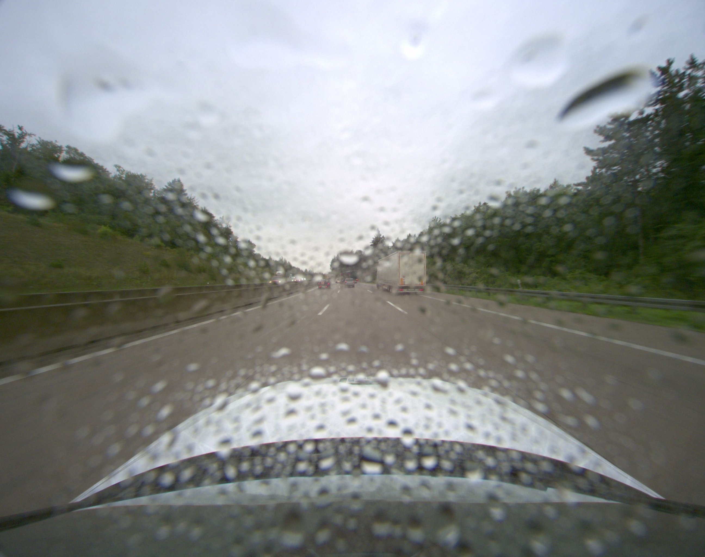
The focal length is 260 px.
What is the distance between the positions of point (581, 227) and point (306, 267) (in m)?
33.9

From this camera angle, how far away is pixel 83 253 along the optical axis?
3526 centimetres

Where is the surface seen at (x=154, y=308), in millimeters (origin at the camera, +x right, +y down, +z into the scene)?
(-6861, 1041, 8940)

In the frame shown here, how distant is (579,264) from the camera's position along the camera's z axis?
84.8ft

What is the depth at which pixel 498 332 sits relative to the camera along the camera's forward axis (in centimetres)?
716

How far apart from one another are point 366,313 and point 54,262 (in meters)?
37.4

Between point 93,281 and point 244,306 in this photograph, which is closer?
point 244,306

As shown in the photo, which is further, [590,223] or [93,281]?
[93,281]

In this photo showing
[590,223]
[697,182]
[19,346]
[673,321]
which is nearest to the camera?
[19,346]

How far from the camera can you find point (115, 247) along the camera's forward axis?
42.2 metres

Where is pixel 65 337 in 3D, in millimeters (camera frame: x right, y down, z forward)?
(-6775, 1389, 6118)

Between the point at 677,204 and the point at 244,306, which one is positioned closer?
the point at 244,306

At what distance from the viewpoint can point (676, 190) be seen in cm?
1845

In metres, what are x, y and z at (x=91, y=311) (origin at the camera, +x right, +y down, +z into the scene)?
(-6.78, 0.86, 6.72)

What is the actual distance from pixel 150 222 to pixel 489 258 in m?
92.7

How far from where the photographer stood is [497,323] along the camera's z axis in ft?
28.3

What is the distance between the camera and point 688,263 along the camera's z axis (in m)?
12.0

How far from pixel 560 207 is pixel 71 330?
43370 millimetres

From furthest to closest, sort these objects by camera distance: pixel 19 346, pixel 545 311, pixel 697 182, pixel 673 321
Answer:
pixel 697 182 > pixel 545 311 > pixel 673 321 > pixel 19 346

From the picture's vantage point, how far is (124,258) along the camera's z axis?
1627 inches

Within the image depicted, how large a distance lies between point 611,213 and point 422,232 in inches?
723

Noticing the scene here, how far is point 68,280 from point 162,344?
3337 centimetres

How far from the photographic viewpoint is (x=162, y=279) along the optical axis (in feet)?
141
